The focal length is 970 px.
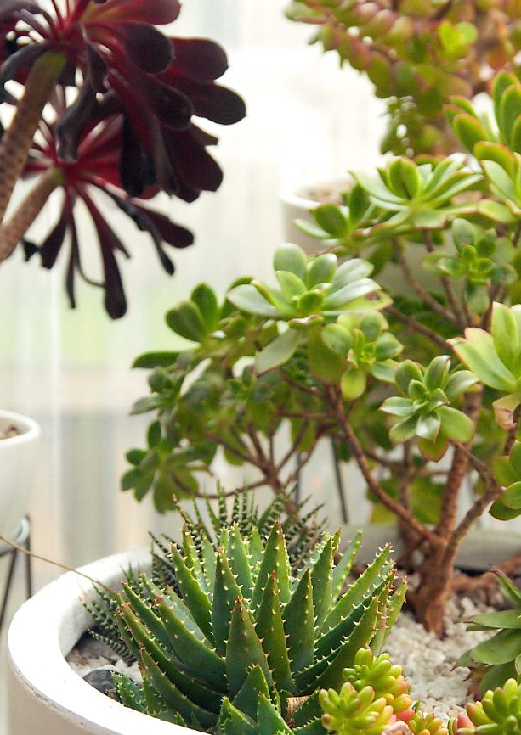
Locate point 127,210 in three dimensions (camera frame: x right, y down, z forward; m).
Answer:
(-0.14, -0.16, 1.00)

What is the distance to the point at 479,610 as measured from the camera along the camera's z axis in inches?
38.1

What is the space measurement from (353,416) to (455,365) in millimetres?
215

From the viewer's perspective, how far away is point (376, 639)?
64cm

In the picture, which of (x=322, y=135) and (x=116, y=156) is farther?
(x=322, y=135)

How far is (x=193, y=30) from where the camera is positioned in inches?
57.2

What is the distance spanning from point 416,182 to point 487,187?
0.08m

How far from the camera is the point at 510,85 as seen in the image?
831 millimetres

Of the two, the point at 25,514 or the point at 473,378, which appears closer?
the point at 473,378

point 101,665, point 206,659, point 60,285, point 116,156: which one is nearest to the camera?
point 206,659

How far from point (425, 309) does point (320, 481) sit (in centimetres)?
68

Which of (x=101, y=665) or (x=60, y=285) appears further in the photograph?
(x=60, y=285)

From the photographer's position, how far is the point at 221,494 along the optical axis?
854mm

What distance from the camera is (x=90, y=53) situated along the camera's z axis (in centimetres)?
78

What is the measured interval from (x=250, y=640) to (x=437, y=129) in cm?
71

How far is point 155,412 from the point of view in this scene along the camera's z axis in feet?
4.89

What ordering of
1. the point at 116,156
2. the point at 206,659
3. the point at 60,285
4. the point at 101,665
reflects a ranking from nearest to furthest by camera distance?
the point at 206,659 → the point at 101,665 → the point at 116,156 → the point at 60,285

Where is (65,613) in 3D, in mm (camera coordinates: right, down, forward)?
(-153, 194, 772)

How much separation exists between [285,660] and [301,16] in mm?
699

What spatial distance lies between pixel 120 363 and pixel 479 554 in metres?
0.69

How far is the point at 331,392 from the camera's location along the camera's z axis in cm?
85

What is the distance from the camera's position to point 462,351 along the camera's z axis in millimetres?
668

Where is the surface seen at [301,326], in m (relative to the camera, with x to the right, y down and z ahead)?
(0.03, -0.03, 0.74)
